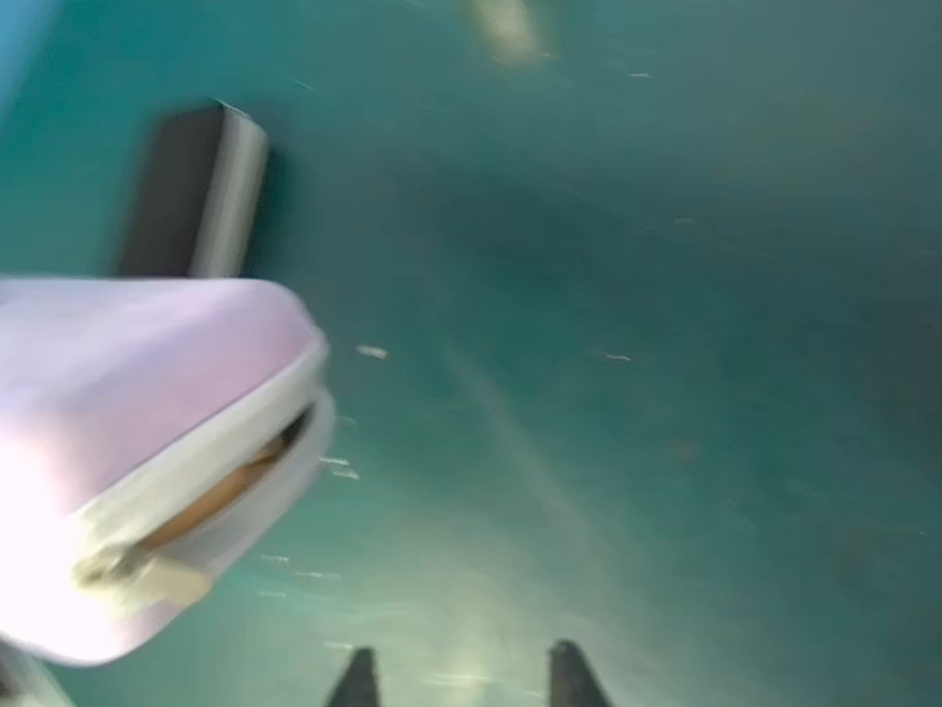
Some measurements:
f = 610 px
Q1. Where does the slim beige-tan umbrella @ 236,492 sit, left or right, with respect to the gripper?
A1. left

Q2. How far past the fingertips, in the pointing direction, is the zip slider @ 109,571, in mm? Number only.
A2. 9

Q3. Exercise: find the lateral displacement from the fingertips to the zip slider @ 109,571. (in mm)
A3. 54 left

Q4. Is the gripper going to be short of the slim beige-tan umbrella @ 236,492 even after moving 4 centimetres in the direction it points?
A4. No

